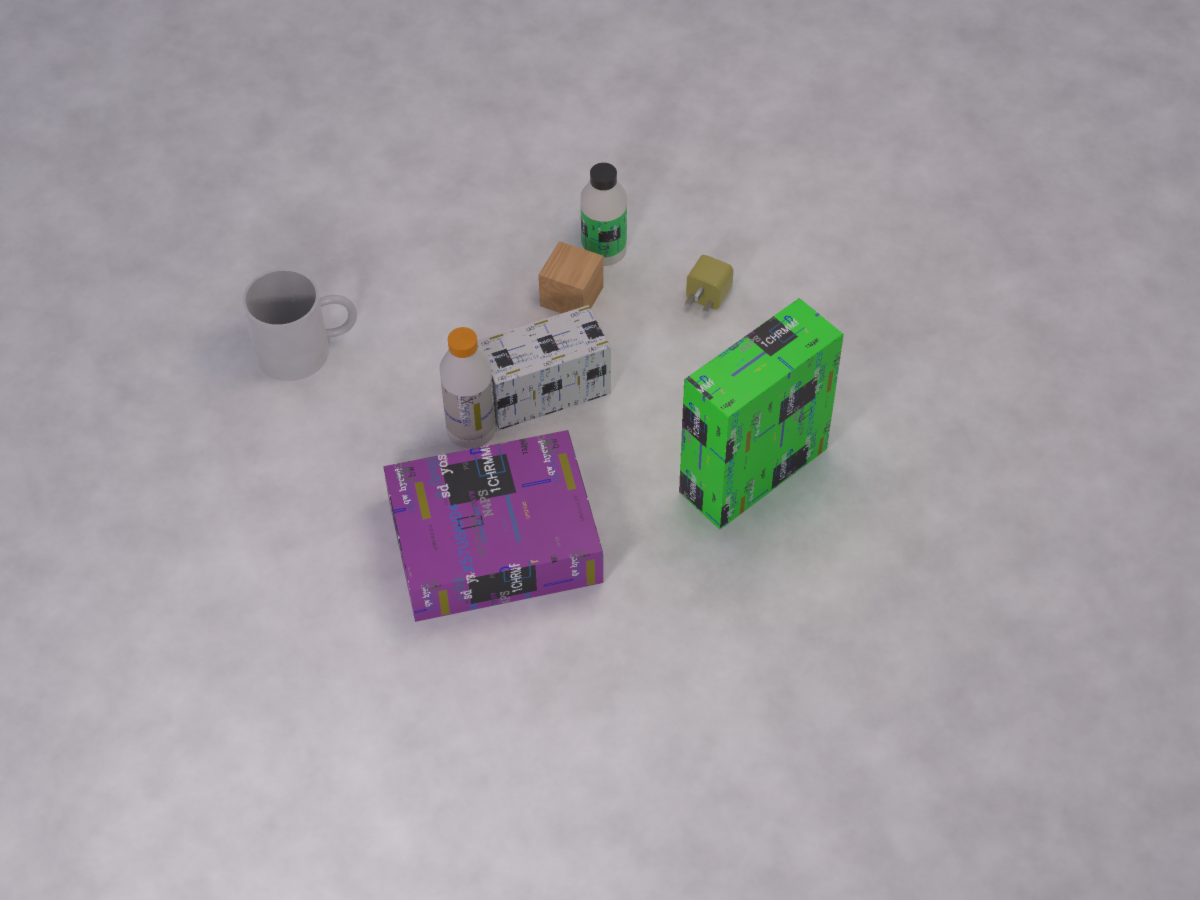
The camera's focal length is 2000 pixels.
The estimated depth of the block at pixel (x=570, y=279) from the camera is 2.20 m.
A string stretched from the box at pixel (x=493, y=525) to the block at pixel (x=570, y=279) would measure 0.34 m.
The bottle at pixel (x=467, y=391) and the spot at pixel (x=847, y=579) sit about 0.43 m from each other.
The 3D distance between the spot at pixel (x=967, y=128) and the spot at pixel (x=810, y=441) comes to 0.54 m.
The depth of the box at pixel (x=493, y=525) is 2.00 m.
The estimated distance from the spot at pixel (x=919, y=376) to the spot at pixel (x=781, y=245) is 0.24 m.
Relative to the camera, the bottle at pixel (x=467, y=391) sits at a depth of 2.05 m.
